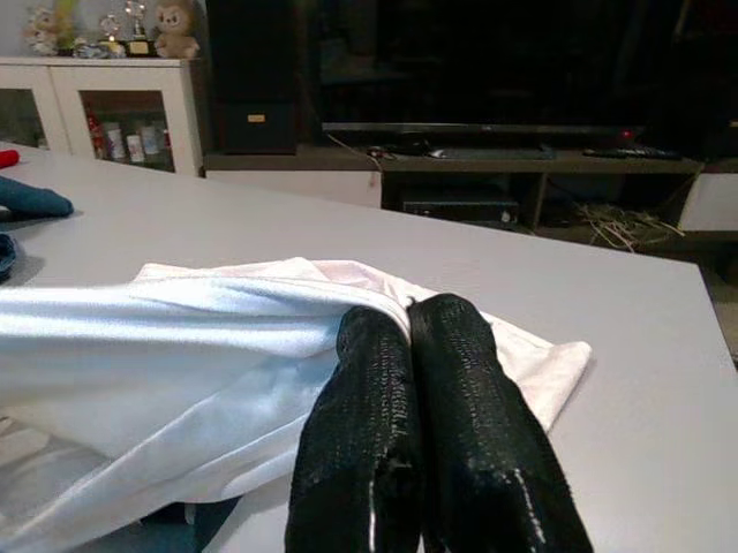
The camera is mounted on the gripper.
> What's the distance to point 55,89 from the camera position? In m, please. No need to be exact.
~1.26 m
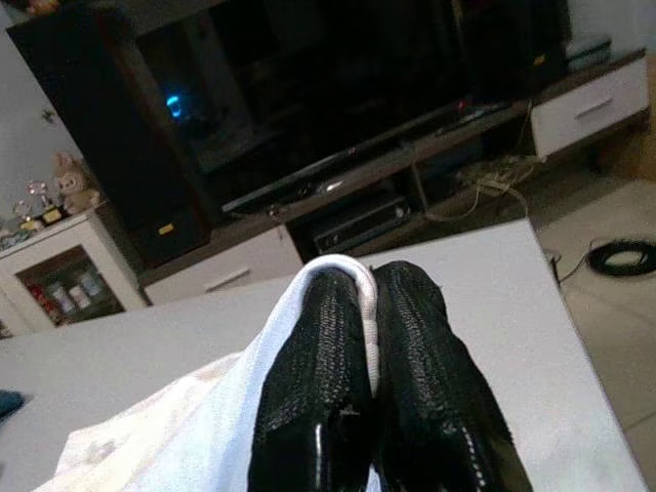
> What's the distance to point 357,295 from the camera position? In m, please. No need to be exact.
~0.09 m
